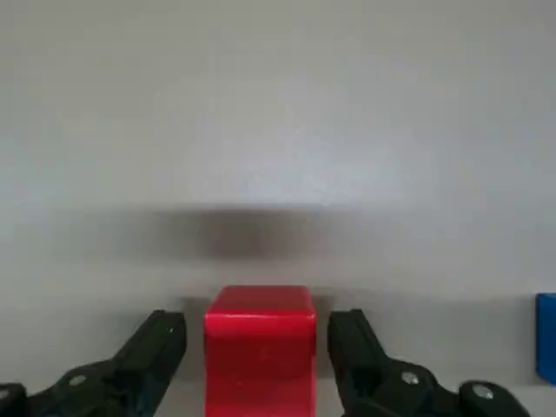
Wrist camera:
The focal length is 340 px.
- Verify: the spot at <331, 285> has smaller depth from the camera than the red block @ <261, 351>. (Y/N)
- N.
- Verify: the spot at <490, 330> has smaller depth from the camera than the spot at <289, 368>. (Y/N)
- N.
- What depth does the camera see the spot at <369, 315> at? No need to be exact. Say it as you would aloud.
- One hundred ninety-four millimetres.
- distance from camera to the spot at <383, 236>? No need to be exact. Say it as you would aloud.
- One hundred ninety-four millimetres.
- Along the viewing direction, how far away is the spot at <459, 183>? No need to be exact. Say it as you would aloud.
- One hundred ninety-five millimetres.
- How much distance separates the camera from the spot at <172, 186>? No need to be exact. Say it as you would aloud.
- One hundred ninety-one millimetres.
- Based on this photo, what's the distance between the red block @ <261, 351> and the spot at <383, 236>? No need to be exact. Say it as you would aloud.
- Ninety-six millimetres.
- How far from the spot at <172, 186> is the spot at <331, 285>? No need to be exact. Say it as you would aloud.
- One hundred seven millimetres.
